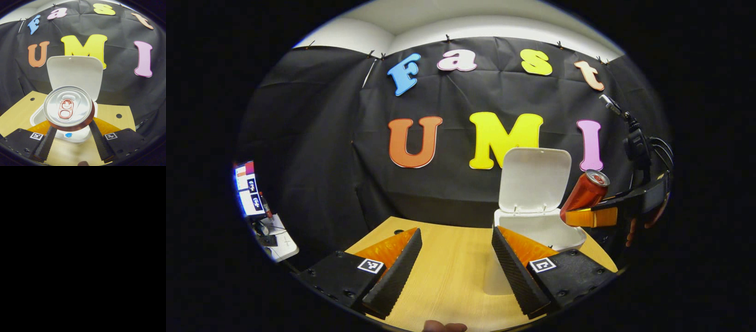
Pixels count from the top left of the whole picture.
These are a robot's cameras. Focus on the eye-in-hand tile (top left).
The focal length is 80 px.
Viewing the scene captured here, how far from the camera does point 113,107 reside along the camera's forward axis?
0.591m

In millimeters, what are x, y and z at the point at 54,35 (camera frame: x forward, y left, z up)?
(502, 225, 484)

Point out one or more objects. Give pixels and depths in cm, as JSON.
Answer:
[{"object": "red pop can", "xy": [68, 108], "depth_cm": 9.0}, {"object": "open bin", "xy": [37, 117], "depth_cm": 18.4}, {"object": "lid", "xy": [74, 73], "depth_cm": 22.9}]

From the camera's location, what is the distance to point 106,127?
0.296 ft

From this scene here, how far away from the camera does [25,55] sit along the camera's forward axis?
23.83 inches

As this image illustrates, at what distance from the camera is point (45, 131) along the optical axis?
0.071 metres

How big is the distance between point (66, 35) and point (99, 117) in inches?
29.75

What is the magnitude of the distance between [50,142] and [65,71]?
213mm

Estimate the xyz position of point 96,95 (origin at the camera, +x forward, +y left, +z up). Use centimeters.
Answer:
(26.1, -4.9, -4.7)

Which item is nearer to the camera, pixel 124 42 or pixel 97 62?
pixel 97 62

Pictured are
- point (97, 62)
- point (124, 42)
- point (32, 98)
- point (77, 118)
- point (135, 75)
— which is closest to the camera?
point (77, 118)

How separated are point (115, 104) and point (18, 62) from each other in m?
1.197

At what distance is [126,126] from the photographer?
0.386 meters

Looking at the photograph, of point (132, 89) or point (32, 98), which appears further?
point (32, 98)

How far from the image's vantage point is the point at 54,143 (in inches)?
10.46

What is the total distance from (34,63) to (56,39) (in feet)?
1.183

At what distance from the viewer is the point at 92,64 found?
0.205 metres

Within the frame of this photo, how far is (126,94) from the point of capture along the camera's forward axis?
549mm
